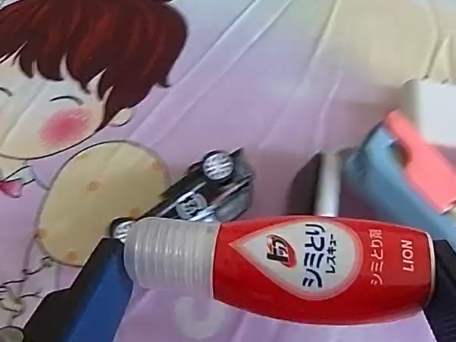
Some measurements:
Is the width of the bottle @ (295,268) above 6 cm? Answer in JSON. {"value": false}
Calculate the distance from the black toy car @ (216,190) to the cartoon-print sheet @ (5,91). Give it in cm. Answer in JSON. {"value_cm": 14.5}
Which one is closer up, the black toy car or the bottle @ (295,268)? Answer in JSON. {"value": "bottle"}
